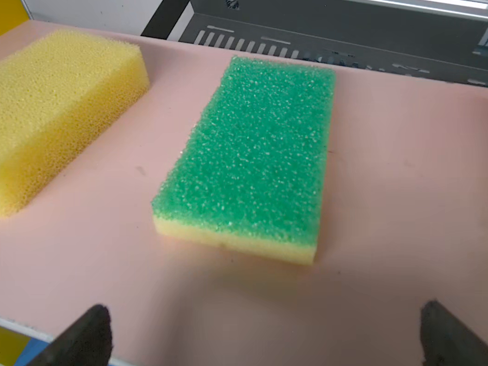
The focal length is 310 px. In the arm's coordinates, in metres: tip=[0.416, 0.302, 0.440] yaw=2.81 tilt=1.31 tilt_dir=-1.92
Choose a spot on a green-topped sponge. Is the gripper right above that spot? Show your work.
Green-topped sponge: at (241, 191)
Spot straight below the gripper: (260, 344)
Error right in the image ≈ -0.010 m
Error up in the image ≈ 0.046 m
Image right, in the arm's axes = (cos(yaw), sin(yaw)) = (cos(2.81), sin(2.81)) = (-0.946, 0.326)
Image up, in the arm's axes = (-sin(yaw), cos(yaw)) = (-0.326, -0.946)
Move = error right × image right + error up × image up = -0.010 × (-0.946, 0.326) + 0.046 × (-0.326, -0.946) = (-0.006, -0.047) m
Goal = tip + move = (0.416, 0.302) + (-0.006, -0.047) = (0.410, 0.255) m
Length of the move = √((-0.006)² + (-0.047)²) = 0.047 m
Lined up (within 0.02 m)? 0.047 ≥ 0.02, so no
